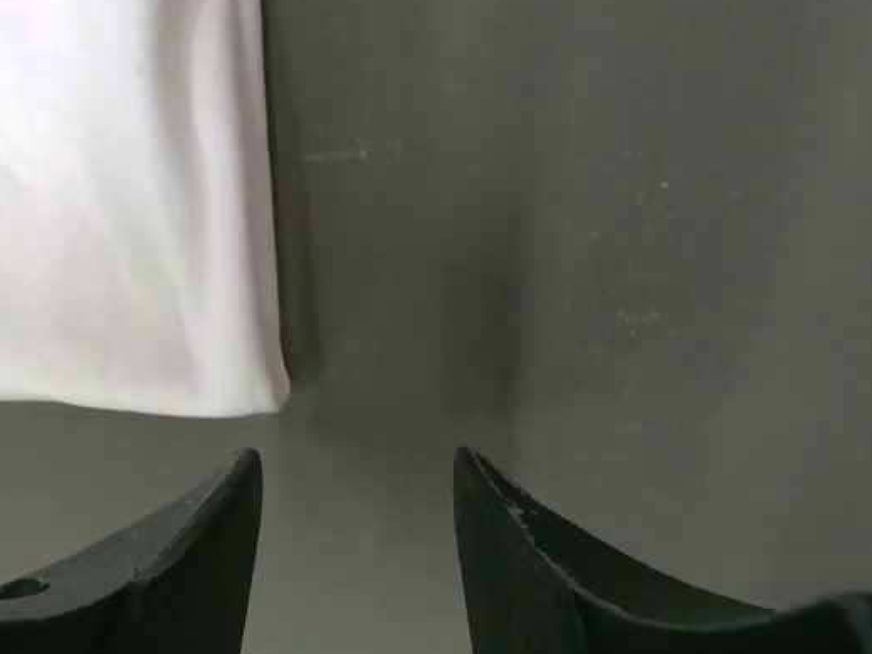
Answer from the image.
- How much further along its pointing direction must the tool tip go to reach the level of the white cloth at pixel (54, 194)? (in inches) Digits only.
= 1.9
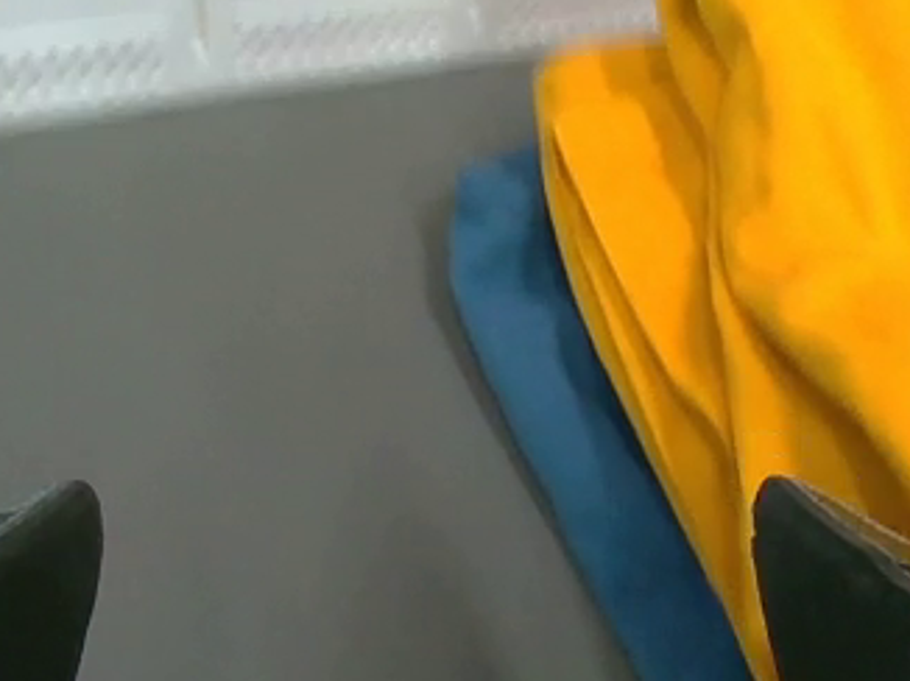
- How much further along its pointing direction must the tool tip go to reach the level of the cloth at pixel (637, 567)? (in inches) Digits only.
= 1.3
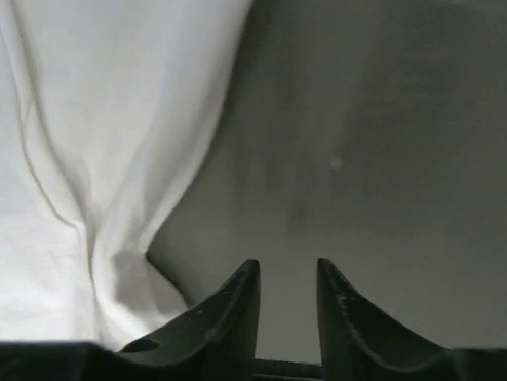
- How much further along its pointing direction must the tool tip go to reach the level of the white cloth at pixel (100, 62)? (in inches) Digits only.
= 1.5
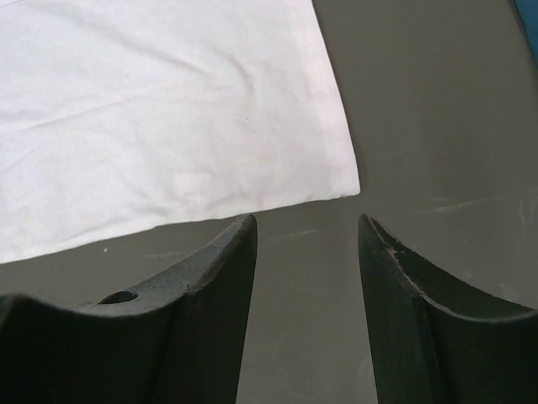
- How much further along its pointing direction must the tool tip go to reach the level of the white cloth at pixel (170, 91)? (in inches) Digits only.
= 6.6
